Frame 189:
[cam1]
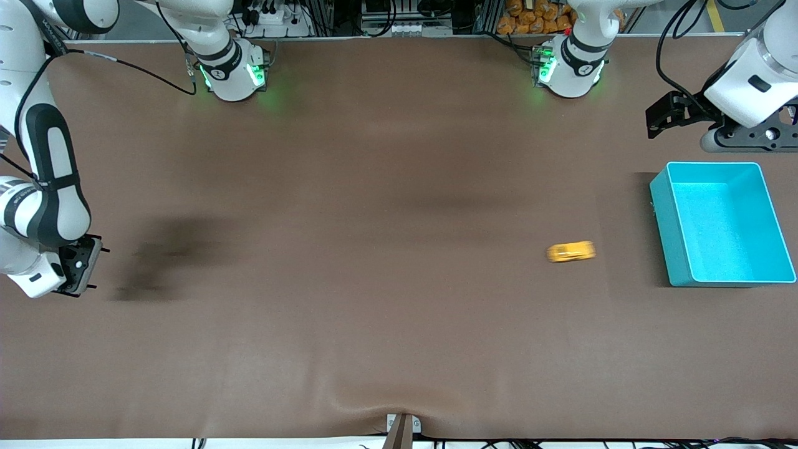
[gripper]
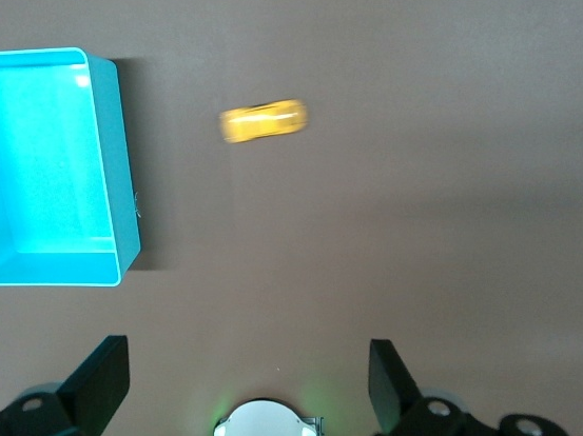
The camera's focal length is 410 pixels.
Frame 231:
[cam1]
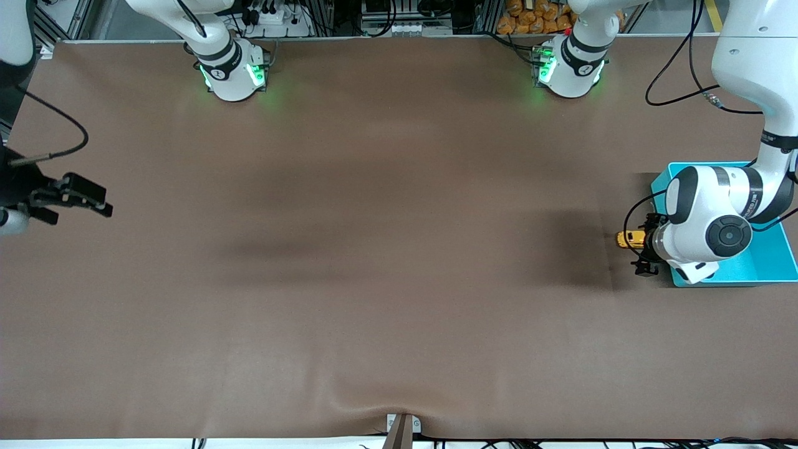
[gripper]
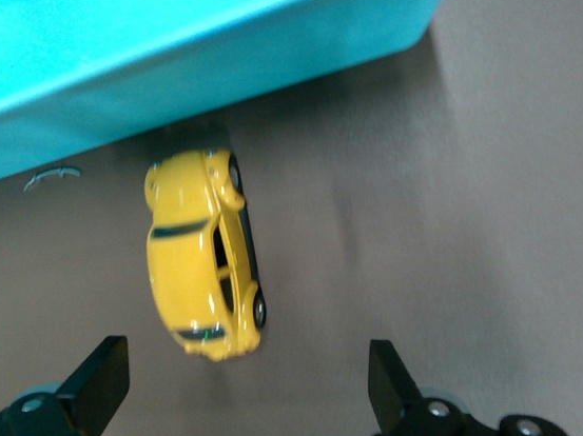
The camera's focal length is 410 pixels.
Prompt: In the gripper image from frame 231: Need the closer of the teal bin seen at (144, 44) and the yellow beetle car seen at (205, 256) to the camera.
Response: The teal bin.

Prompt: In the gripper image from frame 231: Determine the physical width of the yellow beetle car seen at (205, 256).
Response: Approximately 5.4 centimeters.

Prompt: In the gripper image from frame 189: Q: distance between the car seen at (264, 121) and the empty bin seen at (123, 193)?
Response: Approximately 23.8 centimeters.

